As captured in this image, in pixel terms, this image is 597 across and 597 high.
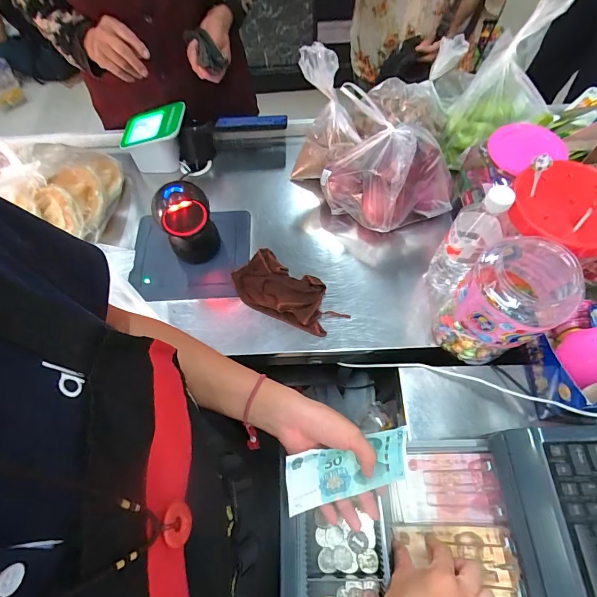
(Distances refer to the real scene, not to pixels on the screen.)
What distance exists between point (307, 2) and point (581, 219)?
1875mm

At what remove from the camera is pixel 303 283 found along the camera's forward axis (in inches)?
25.92

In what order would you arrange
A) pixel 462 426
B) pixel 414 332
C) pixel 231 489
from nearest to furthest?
pixel 231 489 → pixel 462 426 → pixel 414 332

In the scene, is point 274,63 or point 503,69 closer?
point 503,69

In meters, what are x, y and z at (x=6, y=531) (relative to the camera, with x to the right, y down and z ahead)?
(-0.124, 0.099, 0.152)

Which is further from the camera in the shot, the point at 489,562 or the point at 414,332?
the point at 414,332

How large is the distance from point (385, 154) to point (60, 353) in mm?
557

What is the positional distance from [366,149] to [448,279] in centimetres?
27.0

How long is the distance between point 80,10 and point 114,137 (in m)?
0.228

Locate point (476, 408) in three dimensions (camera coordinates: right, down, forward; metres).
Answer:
(0.275, 0.171, 0.566)

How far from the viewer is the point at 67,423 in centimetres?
19.4

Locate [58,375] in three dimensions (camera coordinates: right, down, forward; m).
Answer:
(-0.134, 0.043, 0.200)

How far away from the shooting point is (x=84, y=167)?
0.689 meters

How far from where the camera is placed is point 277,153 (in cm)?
83.5

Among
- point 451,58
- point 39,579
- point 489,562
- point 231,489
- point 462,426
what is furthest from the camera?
point 451,58

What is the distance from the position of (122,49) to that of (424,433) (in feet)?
2.669

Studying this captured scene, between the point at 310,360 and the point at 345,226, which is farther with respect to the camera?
the point at 345,226

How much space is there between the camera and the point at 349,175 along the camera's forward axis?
25.55 inches

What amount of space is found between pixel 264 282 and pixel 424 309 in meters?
0.290

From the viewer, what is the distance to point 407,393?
583mm

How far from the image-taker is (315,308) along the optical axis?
2.076 ft

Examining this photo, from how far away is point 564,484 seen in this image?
1.309 ft

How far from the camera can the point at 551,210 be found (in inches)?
19.12
